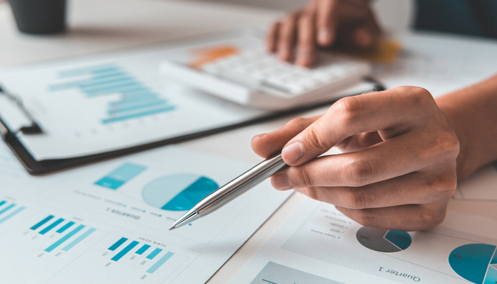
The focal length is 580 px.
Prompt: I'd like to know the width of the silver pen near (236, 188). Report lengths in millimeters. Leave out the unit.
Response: 8

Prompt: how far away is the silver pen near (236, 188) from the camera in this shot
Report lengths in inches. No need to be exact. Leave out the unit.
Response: 13

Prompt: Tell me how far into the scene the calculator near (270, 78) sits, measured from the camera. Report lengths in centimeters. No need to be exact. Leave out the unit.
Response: 52

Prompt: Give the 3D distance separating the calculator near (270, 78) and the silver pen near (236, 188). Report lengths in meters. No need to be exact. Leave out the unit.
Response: 0.22

